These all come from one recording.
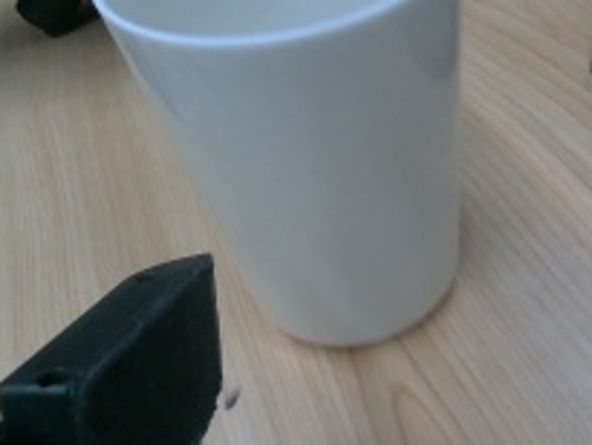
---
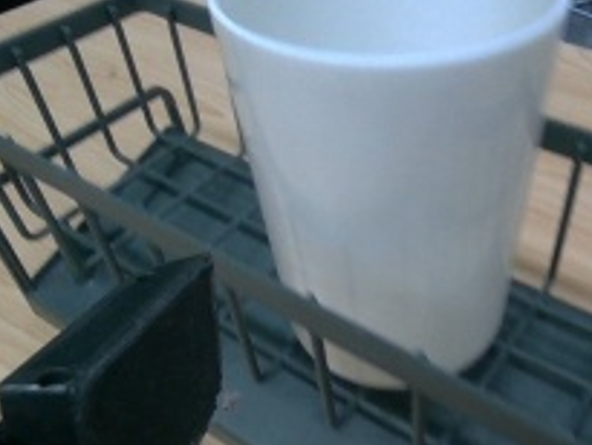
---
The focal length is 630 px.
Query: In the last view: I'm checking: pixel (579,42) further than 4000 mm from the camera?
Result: no
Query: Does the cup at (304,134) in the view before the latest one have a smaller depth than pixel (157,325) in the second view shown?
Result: no
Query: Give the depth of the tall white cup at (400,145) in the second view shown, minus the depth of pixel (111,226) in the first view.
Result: -122 mm
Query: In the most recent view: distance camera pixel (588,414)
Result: 172 mm
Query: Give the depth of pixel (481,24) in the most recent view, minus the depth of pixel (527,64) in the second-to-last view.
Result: -95 mm
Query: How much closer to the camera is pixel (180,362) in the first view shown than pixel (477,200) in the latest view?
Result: 44 mm
